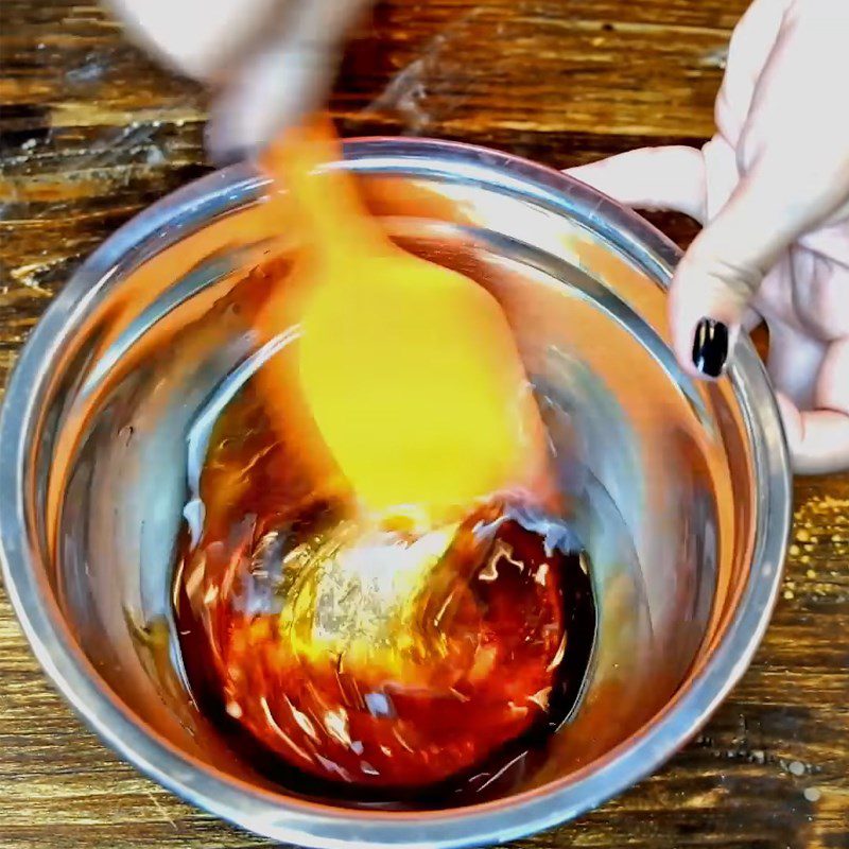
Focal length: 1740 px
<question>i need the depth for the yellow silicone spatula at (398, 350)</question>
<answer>Approximately 44.9 cm</answer>
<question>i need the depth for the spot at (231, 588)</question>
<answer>Approximately 44.1 cm</answer>
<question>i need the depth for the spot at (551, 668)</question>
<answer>Approximately 43.3 cm</answer>
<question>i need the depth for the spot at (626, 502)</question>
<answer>Approximately 44.6 cm</answer>
